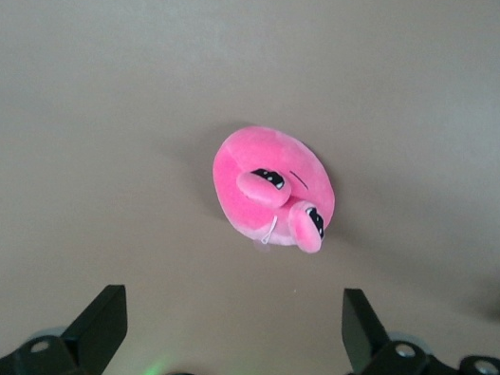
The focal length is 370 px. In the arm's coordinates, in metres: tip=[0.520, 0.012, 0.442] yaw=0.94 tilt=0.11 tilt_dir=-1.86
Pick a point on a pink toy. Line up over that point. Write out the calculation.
Pink toy: pixel (272, 186)
Spot straight below the gripper: (271, 201)
Offset right in the picture ≈ 0.000 m
Offset up in the picture ≈ 0.015 m
Picture right, in the arm's axes = (cos(yaw), sin(yaw)) = (cos(0.94), sin(0.94)) = (0.590, 0.808)
Picture up, in the arm's axes = (-sin(yaw), cos(yaw)) = (-0.808, 0.590)
Move = offset right * picture right + offset up * picture up = 0.000 * (0.590, 0.808) + 0.015 * (-0.808, 0.590) = (-0.012, 0.009) m
Goal = tip + move = (0.520, 0.012) + (-0.012, 0.009) = (0.508, 0.021) m
Distance to move = sqrt((-0.012)^2 + 0.009^2) = 0.015 m
Lined up before the move (within 0.02 m)? 0.015 < 0.02, so yes
